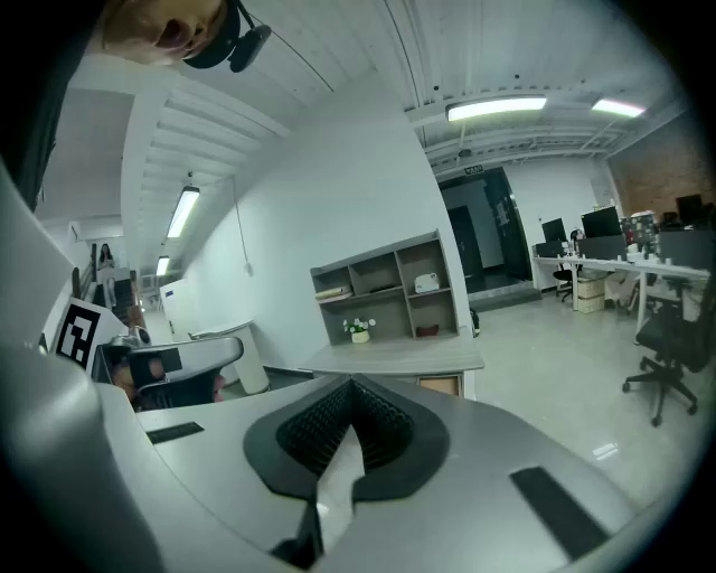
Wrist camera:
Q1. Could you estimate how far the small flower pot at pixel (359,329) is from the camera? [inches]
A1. 43.5 in.

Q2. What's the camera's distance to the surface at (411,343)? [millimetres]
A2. 921 mm.

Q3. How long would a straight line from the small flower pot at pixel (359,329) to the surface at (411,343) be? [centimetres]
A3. 34.8 cm.

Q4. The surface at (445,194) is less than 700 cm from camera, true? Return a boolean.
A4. True

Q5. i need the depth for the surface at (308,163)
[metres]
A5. 1.162 m.

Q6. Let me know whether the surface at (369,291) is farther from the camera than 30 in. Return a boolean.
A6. True

